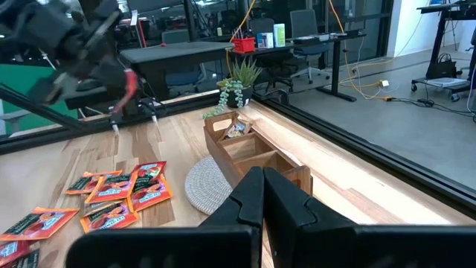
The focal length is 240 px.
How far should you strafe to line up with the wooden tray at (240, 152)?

Left by 1.6 cm

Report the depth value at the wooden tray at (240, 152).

41.6 cm

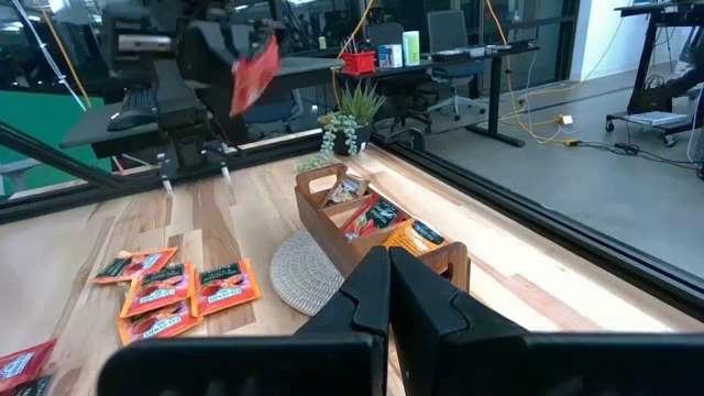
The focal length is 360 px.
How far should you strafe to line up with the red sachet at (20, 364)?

Left by 30.5 cm

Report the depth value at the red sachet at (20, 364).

30.5 cm

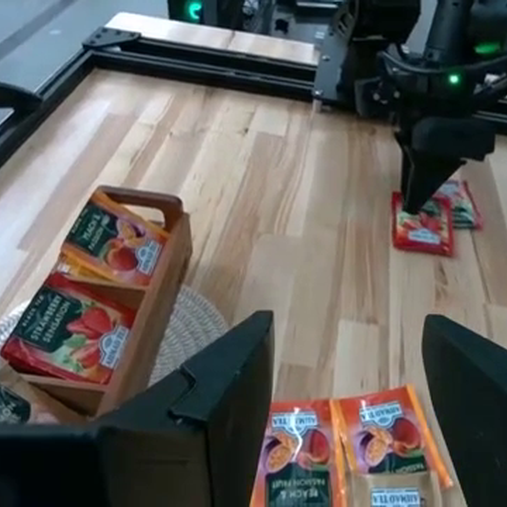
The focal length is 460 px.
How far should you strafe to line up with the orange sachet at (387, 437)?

Right by 4.0 cm

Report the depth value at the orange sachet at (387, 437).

32.4 cm

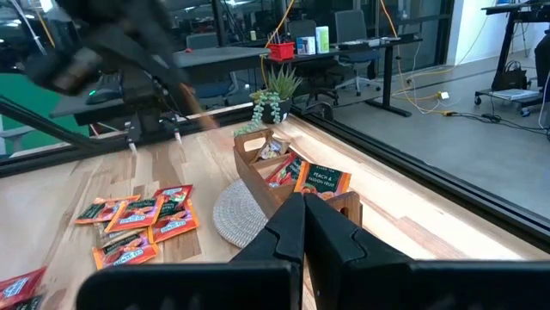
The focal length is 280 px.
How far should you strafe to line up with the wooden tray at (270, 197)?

Left by 2.4 cm

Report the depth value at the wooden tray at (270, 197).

33.7 cm

